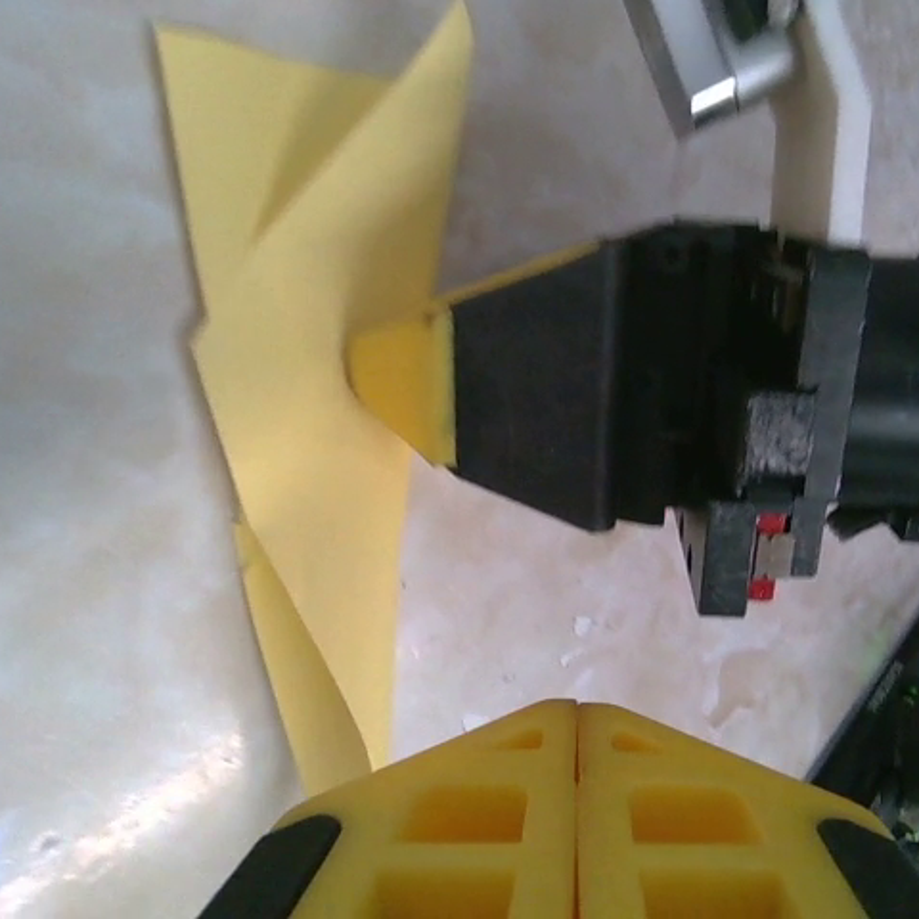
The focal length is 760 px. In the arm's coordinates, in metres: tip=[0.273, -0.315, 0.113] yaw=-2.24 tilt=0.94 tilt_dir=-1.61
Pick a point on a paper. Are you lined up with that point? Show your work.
Paper: at (297, 364)
Spot straight below the gripper: (236, 635)
Gap right in the picture ≈ 0.010 m
Gap up in the picture ≈ 0.058 m
Picture right, in the arm's axes = (cos(yaw), sin(yaw)) = (cos(-2.24), sin(-2.24)) = (-0.620, -0.784)
Picture up, in the arm's axes = (-sin(yaw), cos(yaw)) = (0.784, -0.620)
Move = gap right · picture right + gap up · picture up = 0.010 · (-0.620, -0.784) + 0.058 · (0.784, -0.620) = (0.039, -0.044) m
Target = tip + move = (0.273, -0.315) + (0.039, -0.044) = (0.312, -0.359) m
Length of the move = √(0.039² + (-0.044)²) = 0.059 m
Lined up (within 0.02 m)? 0.059 ≥ 0.02, so no
